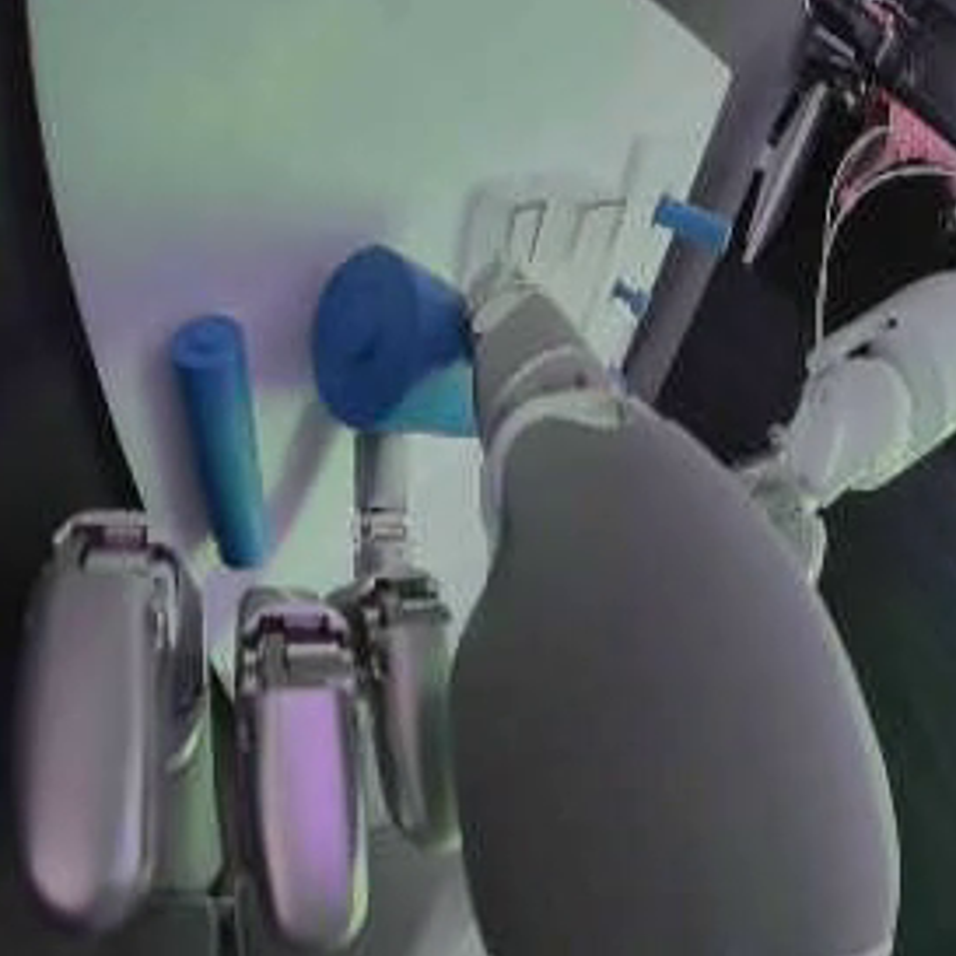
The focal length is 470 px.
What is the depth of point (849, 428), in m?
0.32
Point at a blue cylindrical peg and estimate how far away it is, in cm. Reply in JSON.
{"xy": [222, 435], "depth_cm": 8.1}
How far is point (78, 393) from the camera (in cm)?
6.8
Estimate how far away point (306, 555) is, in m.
0.16
